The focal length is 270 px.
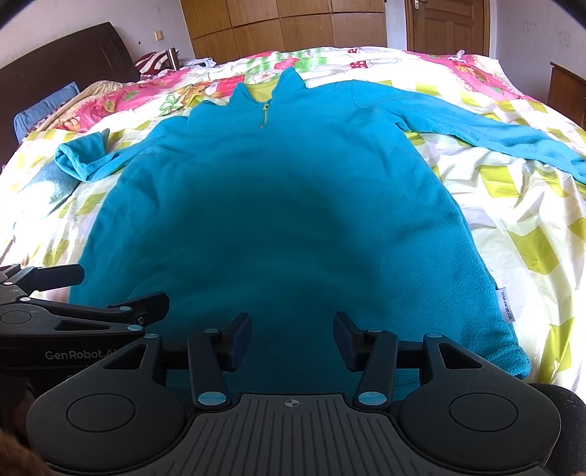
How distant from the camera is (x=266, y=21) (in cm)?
162.1

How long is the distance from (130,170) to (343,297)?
1.176ft

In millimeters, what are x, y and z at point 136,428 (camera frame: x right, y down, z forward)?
(-33, 36, 41)

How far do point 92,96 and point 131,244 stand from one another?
3.635 ft

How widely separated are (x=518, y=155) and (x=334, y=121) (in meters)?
0.30

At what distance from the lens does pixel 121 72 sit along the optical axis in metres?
1.08

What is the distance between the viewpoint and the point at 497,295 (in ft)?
0.54

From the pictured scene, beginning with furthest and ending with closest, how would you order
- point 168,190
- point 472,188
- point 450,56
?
point 450,56 > point 168,190 > point 472,188

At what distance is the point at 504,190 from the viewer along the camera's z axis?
25.4cm

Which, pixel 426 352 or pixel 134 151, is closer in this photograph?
pixel 426 352

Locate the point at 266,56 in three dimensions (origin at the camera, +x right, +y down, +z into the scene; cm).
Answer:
(-11.1, -76.6, 85.4)

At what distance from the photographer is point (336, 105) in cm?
45.0

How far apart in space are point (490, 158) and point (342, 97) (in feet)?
0.97

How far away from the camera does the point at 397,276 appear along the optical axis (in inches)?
7.94

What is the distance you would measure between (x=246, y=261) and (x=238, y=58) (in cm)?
244.9

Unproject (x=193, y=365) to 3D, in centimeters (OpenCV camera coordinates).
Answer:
(-2.9, 3.2, 7.0)

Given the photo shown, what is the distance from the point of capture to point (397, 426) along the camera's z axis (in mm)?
47

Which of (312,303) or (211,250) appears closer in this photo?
(312,303)

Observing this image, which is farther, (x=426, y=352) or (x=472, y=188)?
(x=472, y=188)

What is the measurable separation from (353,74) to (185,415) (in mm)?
679

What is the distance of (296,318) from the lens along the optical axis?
193 mm

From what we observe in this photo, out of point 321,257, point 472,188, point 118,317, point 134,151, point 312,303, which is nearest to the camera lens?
point 118,317

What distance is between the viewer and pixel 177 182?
34.4 centimetres
